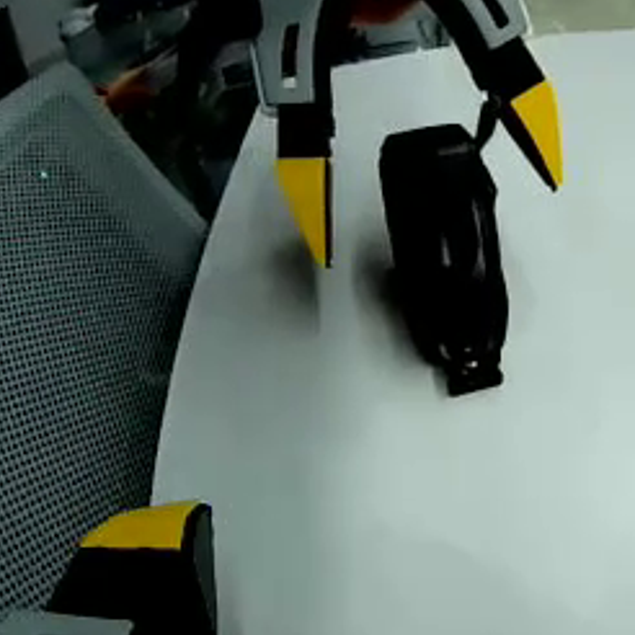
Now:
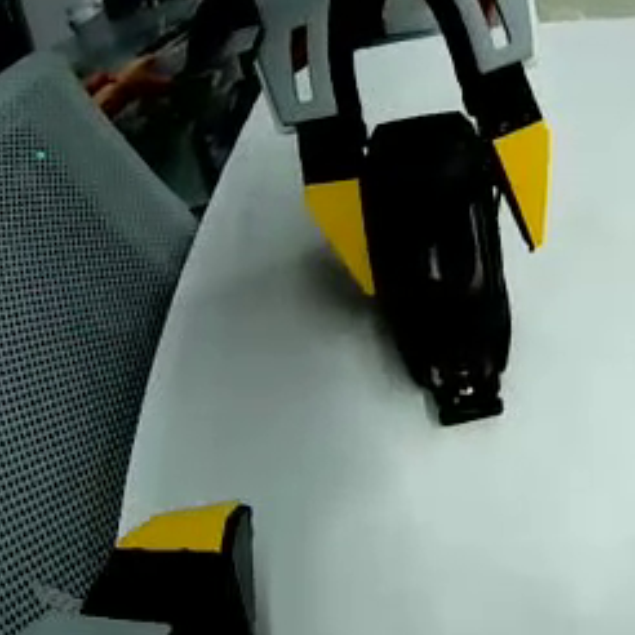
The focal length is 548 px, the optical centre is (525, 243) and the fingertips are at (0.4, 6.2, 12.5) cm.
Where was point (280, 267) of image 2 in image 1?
[291, 262]
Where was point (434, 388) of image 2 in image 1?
[443, 362]
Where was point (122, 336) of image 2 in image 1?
[138, 332]
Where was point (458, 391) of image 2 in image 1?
[464, 364]
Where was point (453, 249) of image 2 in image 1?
[460, 239]
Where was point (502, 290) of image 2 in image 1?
[501, 279]
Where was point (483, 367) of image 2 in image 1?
[486, 343]
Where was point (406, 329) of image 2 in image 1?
[415, 310]
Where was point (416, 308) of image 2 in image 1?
[426, 290]
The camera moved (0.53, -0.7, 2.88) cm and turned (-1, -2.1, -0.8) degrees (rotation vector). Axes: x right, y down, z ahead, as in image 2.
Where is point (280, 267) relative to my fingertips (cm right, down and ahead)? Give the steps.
Match in image 1: (291, 262)
Lens distortion: large, but it has little effect on this depth
With the camera's turn undone = (291, 262) rotated by (1, 2.1, 0.8) degrees = (314, 249)
Disparity in x = 314 - 280 = 34 px
Pixels from centre = 314 - 525 = -211 px
Depth = (focal length * move right - pixels from centre * move ahead) / disparity = (548 * 0.53 - (-211) * 2.88) / 34 = (290.44 - (-607.68)) / 34 = 898.12 / 34 = 26.4 cm
Right of the camera ~ -12.7 cm
Down from the camera ~ 1.2 cm
From the fingertips = (right, down, depth) - fingertips = (-12.7, 1.2, 26.4) - (0.4, 6.2, 12.5) = (-13.1, -5.0, 13.9) cm
Between the fingers? no
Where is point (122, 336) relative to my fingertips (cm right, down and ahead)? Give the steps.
Match in image 1: (138, 332)
Lens distortion: too large to triangulate
Depth by eye ~ 23.3 cm
Right of the camera ~ -21.6 cm
Down from the camera ~ 5.0 cm
From the fingertips = (right, down, depth) - fingertips = (-21.6, 5.0, 23.3) - (0.4, 6.2, 12.5) = (-22.0, -1.2, 10.8) cm
Between the fingers? no
